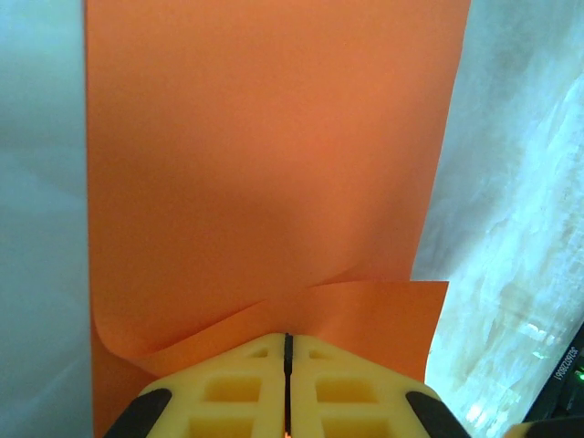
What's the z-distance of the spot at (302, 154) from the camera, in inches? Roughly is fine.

Maybe 3in.

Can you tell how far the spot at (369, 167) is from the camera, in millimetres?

Maybe 98mm.

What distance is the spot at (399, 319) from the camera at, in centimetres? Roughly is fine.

I'd say 12cm.

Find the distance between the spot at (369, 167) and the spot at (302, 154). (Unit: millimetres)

I'd say 24mm.

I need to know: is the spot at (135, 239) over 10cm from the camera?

No

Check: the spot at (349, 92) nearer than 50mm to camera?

No

